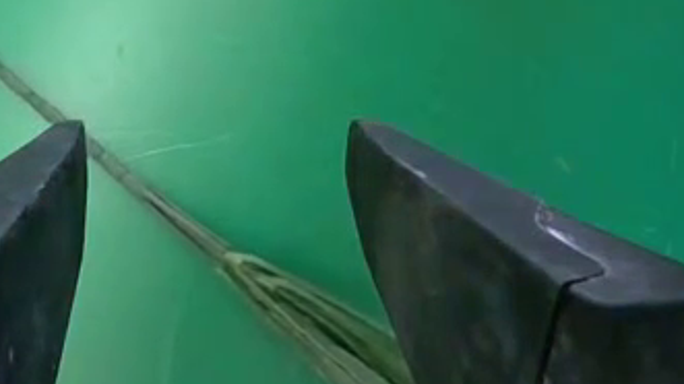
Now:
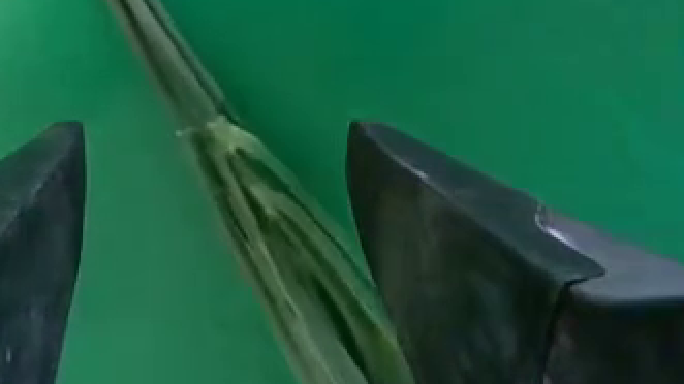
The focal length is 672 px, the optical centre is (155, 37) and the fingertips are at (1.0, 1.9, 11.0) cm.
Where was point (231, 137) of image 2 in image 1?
[238, 257]
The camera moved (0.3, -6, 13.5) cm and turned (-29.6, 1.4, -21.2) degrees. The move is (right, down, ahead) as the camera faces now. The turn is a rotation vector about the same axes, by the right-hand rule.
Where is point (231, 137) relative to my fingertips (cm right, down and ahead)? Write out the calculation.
Match in image 1: (238, 257)
Lens distortion: small
With the camera's turn undone = (238, 257) rotated by (29.6, -1.4, 21.2) degrees = (200, -80)
Disparity in y = -80 − 137 = -217 px
Pixels from centre = -80 − 37 = -117 px
Depth = (focal length × move down − pixels from centre × move ahead) ÷ disparity = (672 × (-6) − (-117) × 13.5) ÷ (-217) = (-4032 − (-1579.5)) ÷ (-217) = -2452.5 ÷ (-217) = 11.3 cm
Right of the camera = (x − centre x) × depth ÷ focal length = (231 − 155) × 11.3 ÷ 672 = 1.3 cm
Down from the camera = (y − centre y) × depth ÷ focal length = (137 − 37) × 11.3 ÷ 672 = 1.7 cm
Offset = (right, down, depth) − fingertips = (1.3, 1.7, 11.3) − (1.0, 1.9, 11.0) = (0.3, -0.2, 0.3) cm
Between the fingers? yes
